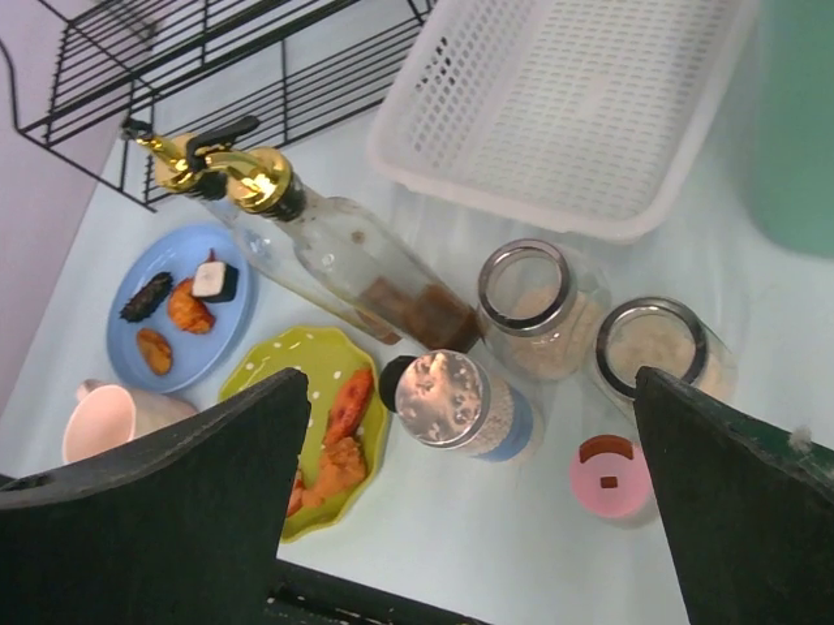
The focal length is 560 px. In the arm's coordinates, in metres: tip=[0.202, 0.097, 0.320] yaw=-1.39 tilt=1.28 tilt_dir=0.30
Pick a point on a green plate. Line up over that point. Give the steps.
Green plate: pixel (316, 350)
Spot straight below the gripper: (600, 463)
Gap right in the image ≈ -0.278 m
Gap up in the image ≈ 0.127 m
Image right, in the arm's axes = (cos(yaw), sin(yaw)) = (cos(-1.39), sin(-1.39)) = (0.180, -0.984)
Image up, in the arm's axes = (-sin(yaw), cos(yaw)) = (0.984, 0.180)
Move = gap right · image right + gap up · image up = -0.278 · (0.180, -0.984) + 0.127 · (0.984, 0.180) = (0.075, 0.296) m
Goal = tip + move = (0.202, 0.097) + (0.075, 0.296) = (0.277, 0.393) m
Length of the move = √(0.075² + 0.296²) = 0.305 m
Lined up to begin with (within 0.02 m)? 0.305 ≥ 0.02, so no
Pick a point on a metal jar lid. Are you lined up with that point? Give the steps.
Metal jar lid: pixel (523, 326)
Spot straight below the gripper: (600, 463)
Gap right in the image ≈ -0.044 m
Gap up in the image ≈ 0.091 m
Image right, in the arm's axes = (cos(yaw), sin(yaw)) = (cos(-1.39), sin(-1.39)) = (0.180, -0.984)
Image up, in the arm's axes = (-sin(yaw), cos(yaw)) = (0.984, 0.180)
Move = gap right · image right + gap up · image up = -0.044 · (0.180, -0.984) + 0.091 · (0.984, 0.180) = (0.082, 0.060) m
Goal = tip + move = (0.202, 0.097) + (0.082, 0.060) = (0.284, 0.157) m
Length of the move = √(0.082² + 0.060²) = 0.102 m
Lined up (within 0.02 m)? 0.102 ≥ 0.02, so no
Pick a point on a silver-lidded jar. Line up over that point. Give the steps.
Silver-lidded jar: pixel (542, 287)
Spot straight below the gripper: (600, 463)
Gap right in the image ≈ -0.030 m
Gap up in the image ≈ 0.118 m
Image right, in the arm's axes = (cos(yaw), sin(yaw)) = (cos(-1.39), sin(-1.39)) = (0.180, -0.984)
Image up, in the arm's axes = (-sin(yaw), cos(yaw)) = (0.984, 0.180)
Move = gap right · image right + gap up · image up = -0.030 · (0.180, -0.984) + 0.118 · (0.984, 0.180) = (0.111, 0.051) m
Goal = tip + move = (0.202, 0.097) + (0.111, 0.051) = (0.313, 0.148) m
Length of the move = √(0.111² + 0.051²) = 0.122 m
Lined up to begin with (within 0.02 m)? 0.122 ≥ 0.02, so no
